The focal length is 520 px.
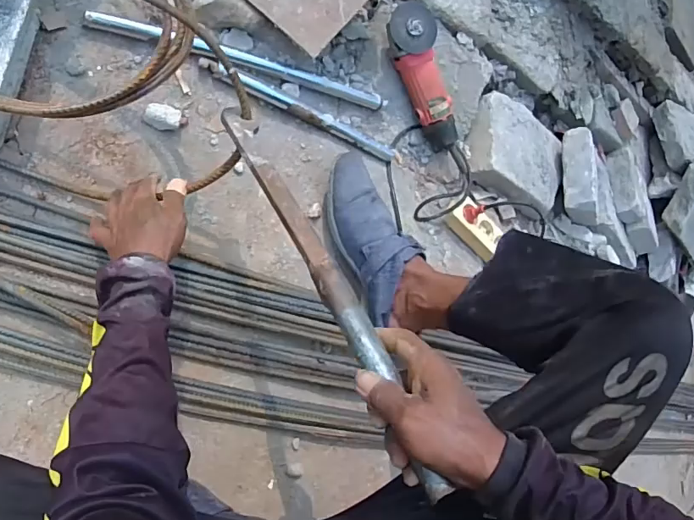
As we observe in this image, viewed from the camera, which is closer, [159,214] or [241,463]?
[159,214]

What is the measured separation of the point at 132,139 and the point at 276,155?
215 mm

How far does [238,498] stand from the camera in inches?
28.15

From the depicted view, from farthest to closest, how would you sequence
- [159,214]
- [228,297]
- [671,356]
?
[228,297] → [159,214] → [671,356]

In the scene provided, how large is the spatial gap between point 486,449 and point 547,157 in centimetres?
94.4

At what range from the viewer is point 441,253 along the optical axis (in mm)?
932

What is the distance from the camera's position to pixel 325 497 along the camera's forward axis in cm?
80.2

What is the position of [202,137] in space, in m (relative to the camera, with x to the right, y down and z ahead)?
(-0.196, -0.169, 0.683)

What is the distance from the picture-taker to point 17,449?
54.2 centimetres

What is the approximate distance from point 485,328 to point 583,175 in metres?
0.648

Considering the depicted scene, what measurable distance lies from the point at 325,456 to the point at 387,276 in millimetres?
312

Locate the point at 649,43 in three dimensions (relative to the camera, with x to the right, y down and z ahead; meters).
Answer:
(0.878, -0.557, 1.179)

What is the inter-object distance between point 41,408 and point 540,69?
3.735ft

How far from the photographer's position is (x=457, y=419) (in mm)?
337

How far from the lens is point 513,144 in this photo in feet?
3.342

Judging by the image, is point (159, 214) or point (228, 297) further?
point (228, 297)

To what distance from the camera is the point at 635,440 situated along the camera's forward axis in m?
0.403

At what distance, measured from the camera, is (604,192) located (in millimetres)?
1222

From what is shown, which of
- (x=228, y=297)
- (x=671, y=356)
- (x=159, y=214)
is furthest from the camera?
(x=228, y=297)

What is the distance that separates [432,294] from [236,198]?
0.299 m

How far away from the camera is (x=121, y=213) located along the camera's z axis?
502 mm

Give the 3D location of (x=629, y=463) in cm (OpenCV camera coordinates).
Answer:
(91.9, 62.9, 137.3)
